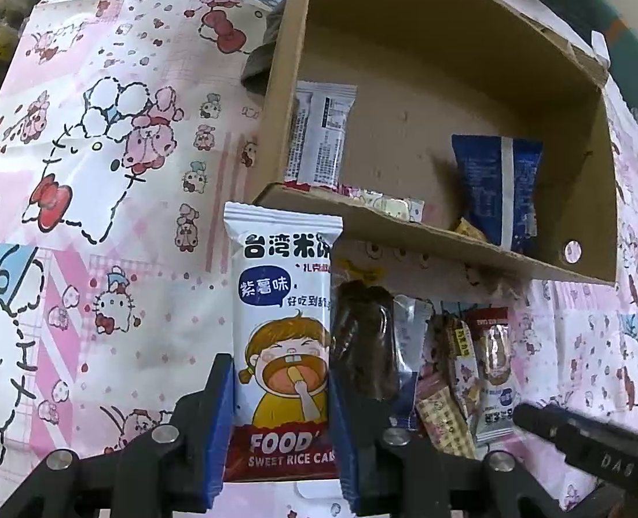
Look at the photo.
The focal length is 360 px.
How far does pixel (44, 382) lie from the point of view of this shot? approx. 5.8 inches
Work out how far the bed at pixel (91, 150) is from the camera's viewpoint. approx. 7.7 inches
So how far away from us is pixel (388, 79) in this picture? approx. 10.4 inches
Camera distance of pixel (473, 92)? approx. 11.5 inches
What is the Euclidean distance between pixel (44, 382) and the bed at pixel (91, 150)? approx. 6.0 inches
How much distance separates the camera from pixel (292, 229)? approx. 4.9 inches
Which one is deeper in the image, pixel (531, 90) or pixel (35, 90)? pixel (531, 90)
